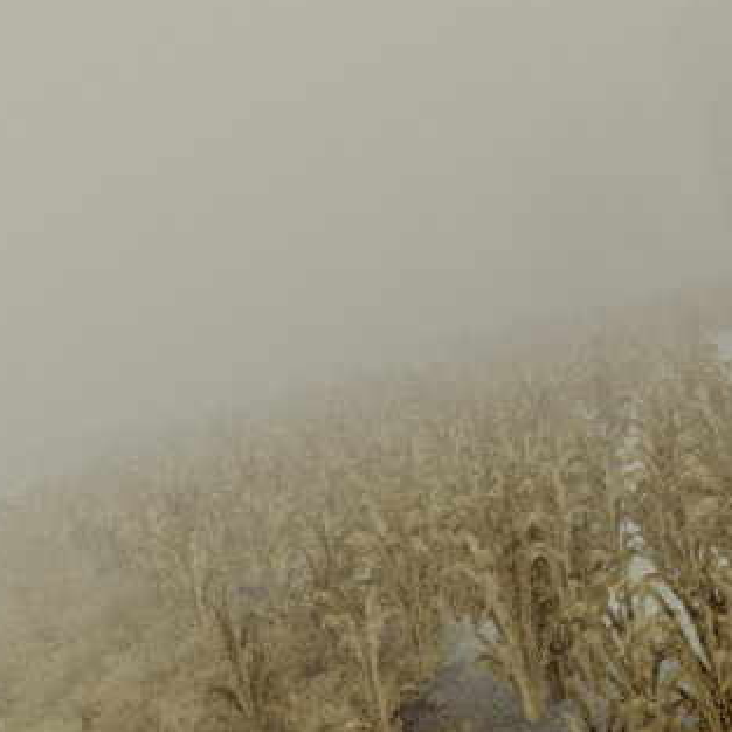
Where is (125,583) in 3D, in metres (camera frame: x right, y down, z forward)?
(-4.44, 3.98, 13.70)

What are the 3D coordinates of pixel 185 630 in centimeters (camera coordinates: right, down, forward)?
(-254, 369, 1048)

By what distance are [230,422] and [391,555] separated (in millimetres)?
26270

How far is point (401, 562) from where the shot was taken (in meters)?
7.89

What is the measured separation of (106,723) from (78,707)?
1.19m

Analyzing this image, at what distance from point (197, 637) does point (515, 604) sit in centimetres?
442

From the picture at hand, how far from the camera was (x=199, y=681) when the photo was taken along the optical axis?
855 cm

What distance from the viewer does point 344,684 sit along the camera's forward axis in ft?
25.6

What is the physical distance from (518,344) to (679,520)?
2846cm

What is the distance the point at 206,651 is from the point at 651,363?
624 inches

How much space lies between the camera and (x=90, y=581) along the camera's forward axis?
14715mm

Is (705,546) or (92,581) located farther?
(92,581)

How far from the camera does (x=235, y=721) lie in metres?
7.33

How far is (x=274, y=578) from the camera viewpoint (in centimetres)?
974

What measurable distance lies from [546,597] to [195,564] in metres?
5.03

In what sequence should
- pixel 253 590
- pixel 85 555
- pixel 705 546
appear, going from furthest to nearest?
1. pixel 85 555
2. pixel 253 590
3. pixel 705 546

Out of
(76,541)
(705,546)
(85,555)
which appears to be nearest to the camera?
(705,546)

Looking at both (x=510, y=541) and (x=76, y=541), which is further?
(x=76, y=541)

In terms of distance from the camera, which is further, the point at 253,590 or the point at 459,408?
the point at 459,408

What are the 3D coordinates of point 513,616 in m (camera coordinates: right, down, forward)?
(1.28, 2.20, 6.71)

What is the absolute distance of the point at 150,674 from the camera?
9161 millimetres

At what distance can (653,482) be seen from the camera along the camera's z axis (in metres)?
8.83
